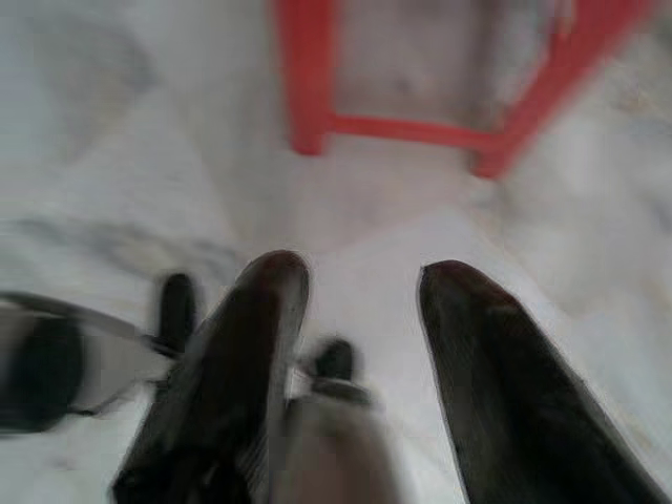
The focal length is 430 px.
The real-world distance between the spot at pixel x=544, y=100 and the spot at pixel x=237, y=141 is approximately 43.8 cm.
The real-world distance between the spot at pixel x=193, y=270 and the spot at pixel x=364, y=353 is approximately 29.0 cm.
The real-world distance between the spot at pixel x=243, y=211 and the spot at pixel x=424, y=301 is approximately 57.9 cm.
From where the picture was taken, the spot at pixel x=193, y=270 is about 64.9 cm away.
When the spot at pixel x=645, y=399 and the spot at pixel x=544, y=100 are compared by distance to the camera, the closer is the spot at pixel x=544, y=100.
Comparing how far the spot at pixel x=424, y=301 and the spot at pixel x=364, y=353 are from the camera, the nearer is the spot at pixel x=424, y=301.
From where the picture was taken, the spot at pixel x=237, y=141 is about 66.5 cm away.
